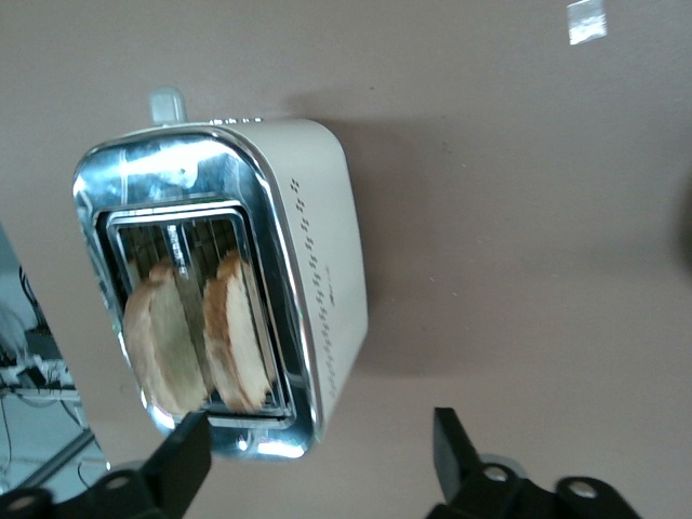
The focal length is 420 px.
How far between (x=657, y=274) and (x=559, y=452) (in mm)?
225

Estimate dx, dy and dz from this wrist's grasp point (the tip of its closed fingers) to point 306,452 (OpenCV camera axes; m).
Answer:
(-0.021, 0.077, 0.145)

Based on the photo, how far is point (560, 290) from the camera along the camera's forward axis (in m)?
0.40

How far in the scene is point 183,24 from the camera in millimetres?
400

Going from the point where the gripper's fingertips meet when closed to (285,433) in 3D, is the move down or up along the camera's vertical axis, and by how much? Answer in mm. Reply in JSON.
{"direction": "down", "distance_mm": 60}

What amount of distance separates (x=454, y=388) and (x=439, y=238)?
0.18 meters

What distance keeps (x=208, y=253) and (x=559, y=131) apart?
0.30 m

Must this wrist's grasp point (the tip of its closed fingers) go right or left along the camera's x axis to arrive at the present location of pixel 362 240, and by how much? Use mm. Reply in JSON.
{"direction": "right", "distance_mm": 24}

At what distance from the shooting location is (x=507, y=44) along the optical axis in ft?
1.13

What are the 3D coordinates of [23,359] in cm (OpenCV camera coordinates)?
(-135.1, 39.5, 172.1)

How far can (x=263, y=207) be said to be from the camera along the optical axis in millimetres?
245

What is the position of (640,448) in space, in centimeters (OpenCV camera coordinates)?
(30.8, 19.4, 43.9)

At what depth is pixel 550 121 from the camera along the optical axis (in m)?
0.35

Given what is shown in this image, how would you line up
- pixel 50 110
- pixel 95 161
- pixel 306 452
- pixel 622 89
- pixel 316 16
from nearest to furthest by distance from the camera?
pixel 95 161 → pixel 306 452 → pixel 622 89 → pixel 316 16 → pixel 50 110

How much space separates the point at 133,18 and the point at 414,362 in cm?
45.8

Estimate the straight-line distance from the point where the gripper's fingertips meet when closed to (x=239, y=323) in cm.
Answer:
11.4

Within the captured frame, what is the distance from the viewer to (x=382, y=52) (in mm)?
368

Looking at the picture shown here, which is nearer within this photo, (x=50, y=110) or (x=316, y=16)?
(x=316, y=16)

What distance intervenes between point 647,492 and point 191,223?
0.54 meters

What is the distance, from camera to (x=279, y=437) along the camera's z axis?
0.30 metres

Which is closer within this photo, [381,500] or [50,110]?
[50,110]

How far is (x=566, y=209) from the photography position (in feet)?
1.24

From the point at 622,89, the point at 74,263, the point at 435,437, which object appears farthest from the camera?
the point at 74,263

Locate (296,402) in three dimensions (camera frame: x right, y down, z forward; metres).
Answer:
(-0.037, 0.097, 0.292)

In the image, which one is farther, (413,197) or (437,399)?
(437,399)

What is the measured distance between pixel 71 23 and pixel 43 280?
1.075 feet

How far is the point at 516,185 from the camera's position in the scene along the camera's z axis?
38.0 centimetres
